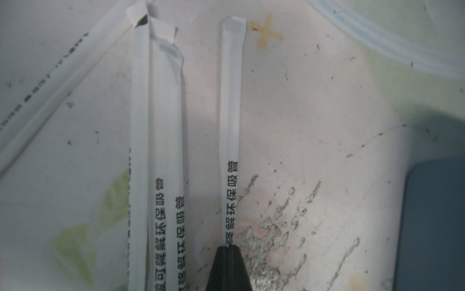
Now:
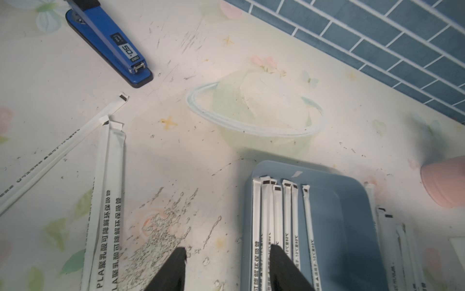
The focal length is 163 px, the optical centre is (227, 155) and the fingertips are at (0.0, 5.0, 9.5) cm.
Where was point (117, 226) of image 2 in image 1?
[182, 253]
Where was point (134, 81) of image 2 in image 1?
out of view
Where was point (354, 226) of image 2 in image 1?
out of view
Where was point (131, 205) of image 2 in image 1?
[201, 207]
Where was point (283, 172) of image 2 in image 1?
out of view
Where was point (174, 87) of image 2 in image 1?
out of view
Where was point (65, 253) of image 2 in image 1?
[94, 288]
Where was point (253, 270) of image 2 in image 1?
out of view
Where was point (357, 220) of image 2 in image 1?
out of view
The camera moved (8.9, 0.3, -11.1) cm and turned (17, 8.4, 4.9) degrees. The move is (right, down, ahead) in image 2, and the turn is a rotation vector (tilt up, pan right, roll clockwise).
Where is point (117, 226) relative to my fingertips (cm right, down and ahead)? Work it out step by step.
In image 1: (182, 253)
Lens distortion: small
Corrected for the turn = (182, 253) rotated by (-17, -8.4, -4.9) degrees = (151, 353)
Disparity in y = 353 - 226 = 127 px
Pixels from centre = 353 - 155 = 198 px
Depth = (focal length * move down - pixels from centre * move ahead) / disparity = (163 * 0.3 - 198 * (-11.1)) / 127 = (48.9 - (-2197.8)) / 127 = 2246.7 / 127 = 17.7 cm
Right of the camera: about -11.9 cm
Down from the camera: about 7.2 cm
From the fingertips = (right, down, depth) - fingertips = (-11.9, 7.2, 17.7) - (0.0, 5.0, 9.5) = (-11.9, 2.2, 8.2) cm
Between the fingers? no
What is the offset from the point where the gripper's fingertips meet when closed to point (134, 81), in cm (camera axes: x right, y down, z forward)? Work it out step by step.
In image 1: out of view, so can't triangulate
Estimated depth: about 23.6 cm
Right of the camera: about -13.5 cm
Down from the camera: about -10.0 cm
From the fingertips = (right, down, depth) - fingertips = (-13.5, -10.0, 23.6) - (0.0, 5.0, 9.5) = (-13.5, -15.0, 14.1) cm
Between the fingers? no
